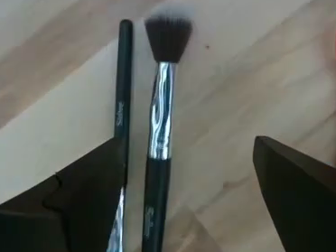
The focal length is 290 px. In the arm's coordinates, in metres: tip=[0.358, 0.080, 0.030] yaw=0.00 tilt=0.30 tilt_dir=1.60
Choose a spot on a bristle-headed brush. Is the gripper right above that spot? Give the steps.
Bristle-headed brush: at (162, 102)
Spot straight below the gripper: (188, 130)
Error right in the picture ≈ -0.013 m
Error up in the picture ≈ 0.014 m
Picture right, in the arm's axes = (cos(yaw), sin(yaw)) = (cos(0.00), sin(0.00)) = (1.000, 0.000)
Picture up, in the arm's axes = (-sin(yaw), cos(yaw)) = (0.000, 1.000)
Move = error right * picture right + error up * picture up = -0.013 * (1.000, 0.000) + 0.014 * (0.000, 1.000) = (-0.013, 0.014) m
Goal = tip + move = (0.358, 0.080) + (-0.013, 0.014) = (0.345, 0.094) m
Distance to move = sqrt((-0.013)^2 + 0.014^2) = 0.019 m
Lined up (within 0.02 m)? 0.019 < 0.02, so yes
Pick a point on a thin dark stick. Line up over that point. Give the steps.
Thin dark stick: at (121, 85)
Spot straight below the gripper: (188, 130)
Error right in the picture ≈ -0.032 m
Error up in the picture ≈ 0.023 m
Picture right, in the arm's axes = (cos(yaw), sin(yaw)) = (cos(0.00), sin(0.00)) = (1.000, 0.000)
Picture up, in the arm's axes = (-sin(yaw), cos(yaw)) = (0.000, 1.000)
Move = error right * picture right + error up * picture up = -0.032 * (1.000, 0.000) + 0.023 * (0.000, 1.000) = (-0.032, 0.023) m
Goal = tip + move = (0.358, 0.080) + (-0.032, 0.023) = (0.326, 0.103) m
Distance to move = sqrt((-0.032)^2 + 0.023^2) = 0.039 m
Lined up to begin with (within 0.02 m)? 0.039 >= 0.02, so no
